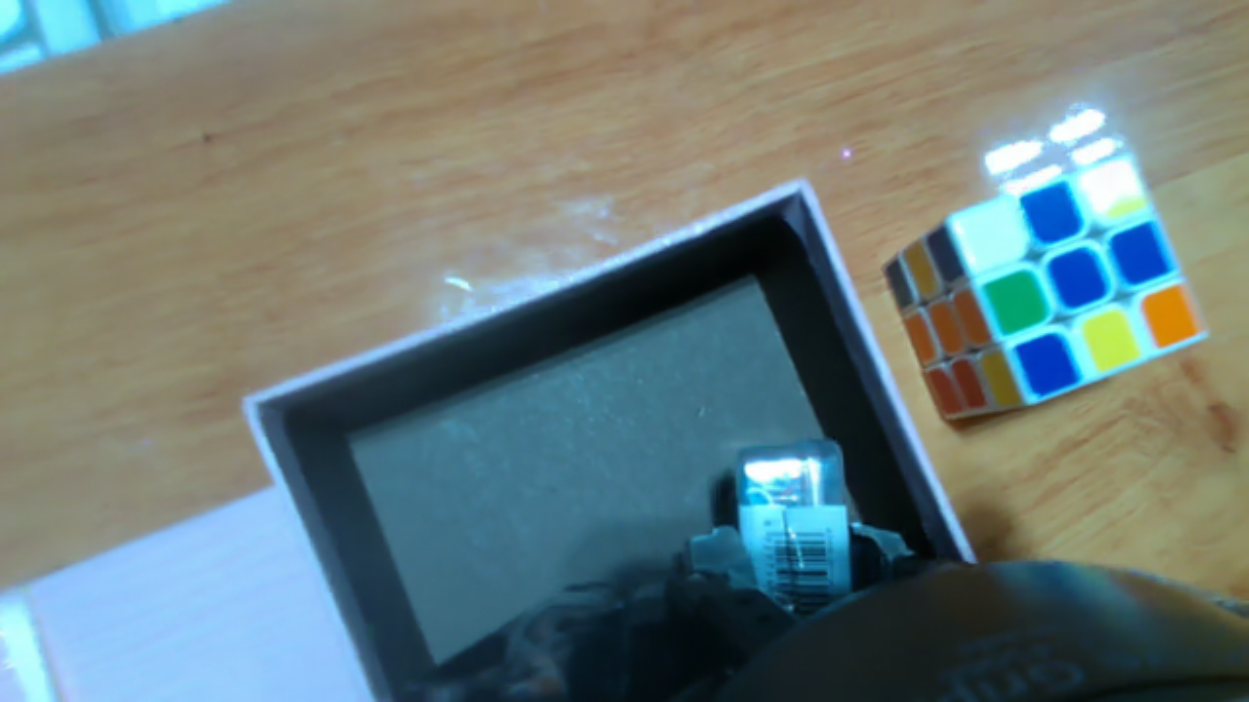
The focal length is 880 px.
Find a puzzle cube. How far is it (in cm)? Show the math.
Location: (1043, 293)
Edge pixels: (1003, 196), (1078, 387)
Span in pixels = √((1078 − 1003)² + (387 − 196)²) = 205 px
Actual span ≈ 5.5 cm
Depth = focal length × actual span / span in pixels = 880 × 5.5 / 205 = 23.6 cm
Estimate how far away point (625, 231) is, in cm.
29.1
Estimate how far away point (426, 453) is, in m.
0.278
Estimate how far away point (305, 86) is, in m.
0.290
